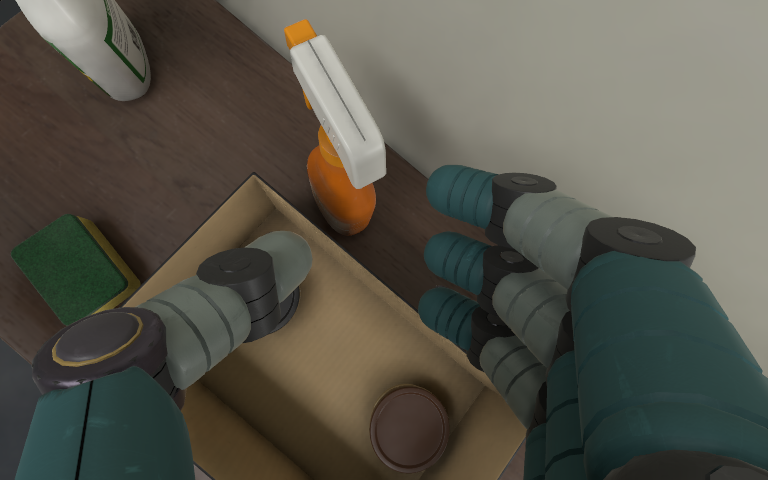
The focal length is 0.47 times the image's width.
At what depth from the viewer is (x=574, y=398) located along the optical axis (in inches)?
4.21

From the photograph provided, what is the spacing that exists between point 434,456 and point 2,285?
1.529 ft

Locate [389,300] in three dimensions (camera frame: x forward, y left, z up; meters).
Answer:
(0.379, -0.006, -0.061)

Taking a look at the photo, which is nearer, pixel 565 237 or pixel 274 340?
pixel 565 237

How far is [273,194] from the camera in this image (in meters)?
0.32

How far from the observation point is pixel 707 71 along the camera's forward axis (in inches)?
6.52

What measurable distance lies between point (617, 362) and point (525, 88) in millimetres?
215

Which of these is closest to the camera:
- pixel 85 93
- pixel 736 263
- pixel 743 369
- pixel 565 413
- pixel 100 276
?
pixel 743 369

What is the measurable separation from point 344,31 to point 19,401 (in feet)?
4.62

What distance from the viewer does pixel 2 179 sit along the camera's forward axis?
39.3 centimetres

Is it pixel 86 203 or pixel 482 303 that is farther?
pixel 86 203

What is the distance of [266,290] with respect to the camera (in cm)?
16.0

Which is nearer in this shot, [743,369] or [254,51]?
[743,369]

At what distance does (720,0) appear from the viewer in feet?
0.47

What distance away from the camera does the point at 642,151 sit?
0.724 feet

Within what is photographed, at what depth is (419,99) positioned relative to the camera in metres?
0.33

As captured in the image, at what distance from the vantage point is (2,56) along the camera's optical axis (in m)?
0.41

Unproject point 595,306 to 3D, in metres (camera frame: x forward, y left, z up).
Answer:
(0.090, -0.051, -0.016)

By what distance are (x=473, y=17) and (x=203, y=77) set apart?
13.46 inches

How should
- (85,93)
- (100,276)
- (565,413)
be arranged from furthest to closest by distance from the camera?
1. (85,93)
2. (100,276)
3. (565,413)

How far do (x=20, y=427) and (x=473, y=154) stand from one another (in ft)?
4.78

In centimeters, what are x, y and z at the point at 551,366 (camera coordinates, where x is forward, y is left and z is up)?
(13.8, -6.2, -4.7)

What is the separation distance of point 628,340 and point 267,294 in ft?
0.43
